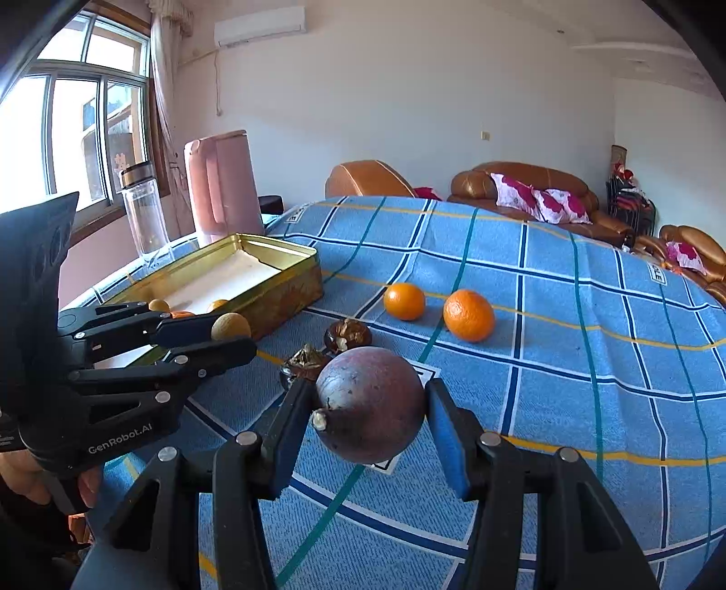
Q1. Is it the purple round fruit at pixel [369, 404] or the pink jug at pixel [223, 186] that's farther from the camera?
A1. The pink jug

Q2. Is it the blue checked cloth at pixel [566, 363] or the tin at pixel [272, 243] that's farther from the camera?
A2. The tin

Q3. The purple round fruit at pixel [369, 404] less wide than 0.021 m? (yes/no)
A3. No

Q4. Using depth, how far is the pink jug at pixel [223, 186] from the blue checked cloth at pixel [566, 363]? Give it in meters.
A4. 0.522 m

